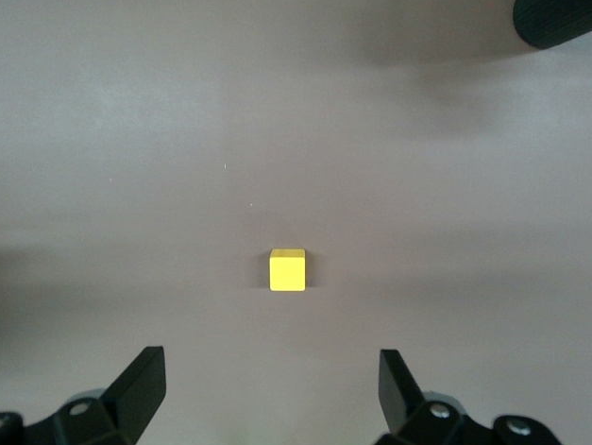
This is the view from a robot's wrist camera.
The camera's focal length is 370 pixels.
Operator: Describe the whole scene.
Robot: A small yellow block sits near the middle of a plain grey surface, with soft shadows around it. Two black gripper fingers reach in from the bottom corners. Part of a dark, rounded object shows at the top right.
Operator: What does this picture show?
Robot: It shows a yellow block on a grey surface in front of a black two-fingered gripper, with part of a dark, rounded object in the top right corner.
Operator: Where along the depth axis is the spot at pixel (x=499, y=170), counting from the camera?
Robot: Around 526 mm
